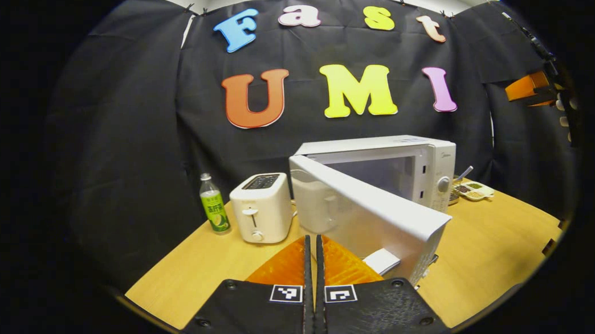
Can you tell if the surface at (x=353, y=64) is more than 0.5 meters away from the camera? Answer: yep
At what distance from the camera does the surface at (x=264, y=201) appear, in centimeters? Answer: Close to 39.3 centimeters.
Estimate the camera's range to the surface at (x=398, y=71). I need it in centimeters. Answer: About 68.6 centimeters.
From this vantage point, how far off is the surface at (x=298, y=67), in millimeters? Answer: Somewhere near 719 millimeters.
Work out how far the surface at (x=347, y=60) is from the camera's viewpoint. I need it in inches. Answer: 27.7 inches, roughly.
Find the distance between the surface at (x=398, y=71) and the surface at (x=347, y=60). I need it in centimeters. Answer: My estimate is 26.5 centimeters.
